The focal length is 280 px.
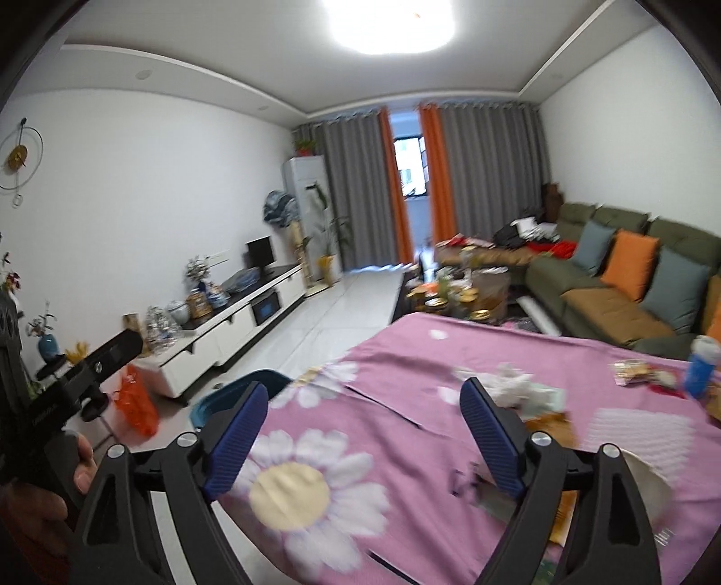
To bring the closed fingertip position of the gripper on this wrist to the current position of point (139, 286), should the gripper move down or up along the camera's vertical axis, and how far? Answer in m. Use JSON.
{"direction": "up", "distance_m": 0.212}

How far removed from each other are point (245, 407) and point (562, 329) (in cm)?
197.4

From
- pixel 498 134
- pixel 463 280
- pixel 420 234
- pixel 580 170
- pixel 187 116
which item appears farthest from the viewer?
pixel 420 234

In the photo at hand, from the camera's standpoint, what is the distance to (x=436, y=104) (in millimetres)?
2832

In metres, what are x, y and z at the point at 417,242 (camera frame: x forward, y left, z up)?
(3.900, -0.788, 1.014)

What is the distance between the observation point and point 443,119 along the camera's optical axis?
114.64 inches

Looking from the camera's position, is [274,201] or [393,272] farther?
[393,272]

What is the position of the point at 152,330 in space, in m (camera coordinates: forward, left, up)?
(1.393, 1.344, -0.119)

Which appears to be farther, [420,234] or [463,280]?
[420,234]

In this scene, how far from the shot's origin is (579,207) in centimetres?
198.2

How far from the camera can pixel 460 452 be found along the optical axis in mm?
240

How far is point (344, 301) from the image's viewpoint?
9.479 feet

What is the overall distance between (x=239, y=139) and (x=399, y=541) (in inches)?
131.72

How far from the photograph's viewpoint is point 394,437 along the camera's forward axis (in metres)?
0.27

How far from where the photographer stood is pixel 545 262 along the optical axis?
6.086 ft

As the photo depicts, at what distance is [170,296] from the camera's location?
1.72m

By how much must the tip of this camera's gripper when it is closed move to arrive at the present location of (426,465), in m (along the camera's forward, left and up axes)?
(0.104, -0.060, -0.112)

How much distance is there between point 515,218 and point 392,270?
1.90m

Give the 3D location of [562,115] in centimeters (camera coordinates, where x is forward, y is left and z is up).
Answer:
(199.0, -236.9, 234.5)

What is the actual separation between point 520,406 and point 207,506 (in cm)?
31.4

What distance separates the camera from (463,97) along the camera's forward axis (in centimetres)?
258.9

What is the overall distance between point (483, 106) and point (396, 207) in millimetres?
1971

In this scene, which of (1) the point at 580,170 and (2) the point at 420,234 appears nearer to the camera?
(1) the point at 580,170

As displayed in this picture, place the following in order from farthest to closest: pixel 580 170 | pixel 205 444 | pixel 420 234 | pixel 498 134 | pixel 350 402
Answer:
pixel 420 234 > pixel 498 134 > pixel 580 170 > pixel 350 402 > pixel 205 444

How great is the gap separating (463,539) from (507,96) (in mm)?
4093

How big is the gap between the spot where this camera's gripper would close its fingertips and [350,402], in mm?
219

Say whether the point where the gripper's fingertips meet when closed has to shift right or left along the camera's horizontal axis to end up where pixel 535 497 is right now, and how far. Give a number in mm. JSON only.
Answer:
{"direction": "right", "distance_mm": 41}
